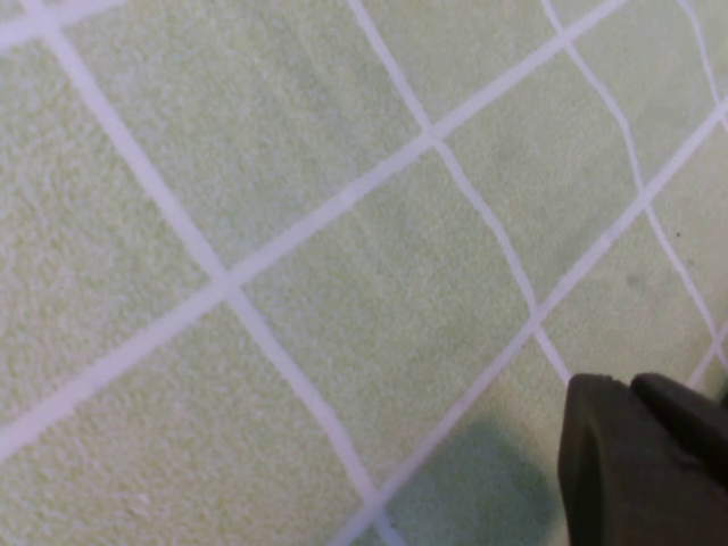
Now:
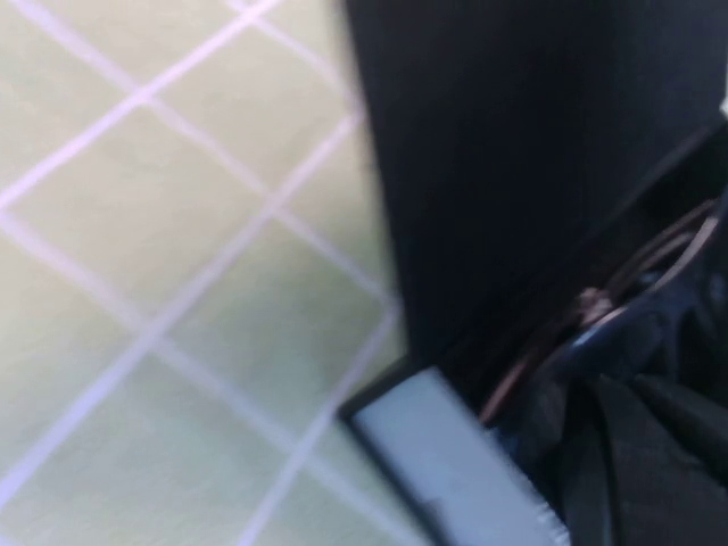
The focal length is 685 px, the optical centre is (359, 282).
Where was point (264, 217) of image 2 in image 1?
[520, 340]
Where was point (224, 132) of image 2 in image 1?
[500, 207]
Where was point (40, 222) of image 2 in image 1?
[278, 313]
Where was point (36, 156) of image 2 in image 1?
[288, 206]
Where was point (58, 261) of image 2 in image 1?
[290, 378]
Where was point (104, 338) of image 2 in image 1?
[323, 506]
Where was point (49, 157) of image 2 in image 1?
[303, 211]
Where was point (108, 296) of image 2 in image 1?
[338, 440]
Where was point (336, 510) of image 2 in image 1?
out of view
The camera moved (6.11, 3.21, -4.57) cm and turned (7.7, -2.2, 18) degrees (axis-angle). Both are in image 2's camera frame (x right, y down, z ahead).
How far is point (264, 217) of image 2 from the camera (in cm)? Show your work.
Same point in image 1: (520, 340)
Lens distortion: small
Corrected for the turn = (520, 340) rotated by (-7.7, 2.2, -18) degrees = (575, 375)
Shift in x = 575 - 264 = 311 px
Pixels from centre = 575 - 359 = 216 px
Depth = (focal length * move right - pixels from centre * move ahead) / shift = (685 * 6.11 - 216 * (-4.57)) / 311 = (4185.35 - (-987.12)) / 311 = 5172.47 / 311 = 16.6 cm
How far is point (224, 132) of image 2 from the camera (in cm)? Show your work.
Same point in image 1: (500, 207)
Lens distortion: small
Corrected for the turn = (500, 207) rotated by (-7.7, 2.2, -18) degrees = (510, 254)
Shift in x = 510 - 224 = 286 px
Pixels from centre = 510 - 359 = 151 px
Depth = (focal length * move right - pixels from centre * move ahead) / shift = (685 * 6.11 - 151 * (-4.57)) / 286 = (4185.35 - (-690.07)) / 286 = 4875.42 / 286 = 17.0 cm
